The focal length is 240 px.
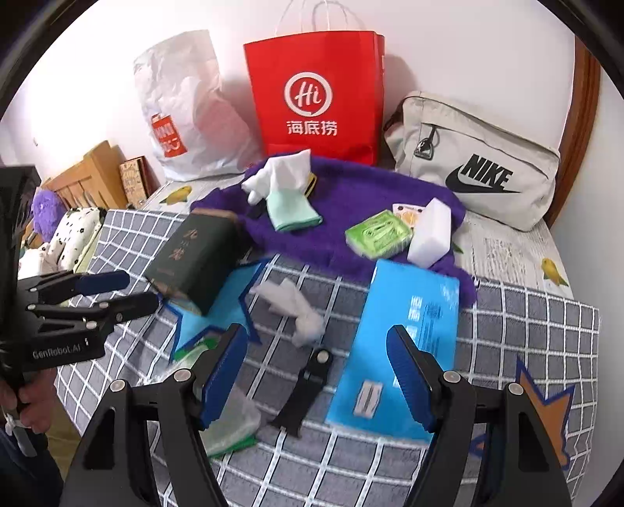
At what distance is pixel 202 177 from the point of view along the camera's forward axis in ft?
1.498

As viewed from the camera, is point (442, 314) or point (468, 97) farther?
point (468, 97)

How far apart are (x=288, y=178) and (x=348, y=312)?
203 millimetres

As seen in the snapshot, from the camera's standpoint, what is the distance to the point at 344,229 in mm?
330

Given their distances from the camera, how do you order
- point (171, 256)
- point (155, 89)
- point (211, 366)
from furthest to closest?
point (155, 89) → point (171, 256) → point (211, 366)

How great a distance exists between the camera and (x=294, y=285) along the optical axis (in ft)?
0.925

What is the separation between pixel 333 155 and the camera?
41.3 cm

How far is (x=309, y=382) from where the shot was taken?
0.211 meters

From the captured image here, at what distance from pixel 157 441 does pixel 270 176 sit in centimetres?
36.1

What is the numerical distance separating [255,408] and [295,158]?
32.9 cm

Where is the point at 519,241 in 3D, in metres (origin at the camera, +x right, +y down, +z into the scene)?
(0.352, -0.041, 0.305)

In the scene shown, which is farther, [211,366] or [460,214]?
[460,214]

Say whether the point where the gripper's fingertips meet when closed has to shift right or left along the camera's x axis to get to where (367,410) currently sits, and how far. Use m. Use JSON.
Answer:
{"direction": "right", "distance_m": 0.034}

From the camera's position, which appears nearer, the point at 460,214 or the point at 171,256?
the point at 171,256

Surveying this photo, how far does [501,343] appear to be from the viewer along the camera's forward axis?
0.206 metres

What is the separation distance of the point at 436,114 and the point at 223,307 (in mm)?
431

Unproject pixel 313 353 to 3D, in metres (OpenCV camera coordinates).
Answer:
(-0.004, 0.087, 0.228)

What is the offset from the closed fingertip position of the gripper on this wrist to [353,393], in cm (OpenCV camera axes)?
(2.5, 5.5, 2.4)

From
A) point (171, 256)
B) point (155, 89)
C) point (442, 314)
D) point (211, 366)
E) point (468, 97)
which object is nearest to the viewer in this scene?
point (211, 366)

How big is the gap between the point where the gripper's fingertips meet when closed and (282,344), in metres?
0.125

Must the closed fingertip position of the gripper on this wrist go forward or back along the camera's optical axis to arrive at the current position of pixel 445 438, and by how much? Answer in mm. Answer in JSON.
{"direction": "back", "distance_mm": 83}

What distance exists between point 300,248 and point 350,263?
6.1 cm

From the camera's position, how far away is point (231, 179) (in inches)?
17.92

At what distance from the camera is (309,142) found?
0.408m

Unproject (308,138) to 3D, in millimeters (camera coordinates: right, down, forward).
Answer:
(-15, -235, 401)

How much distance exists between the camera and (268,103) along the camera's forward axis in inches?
14.41

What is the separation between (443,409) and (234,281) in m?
0.275
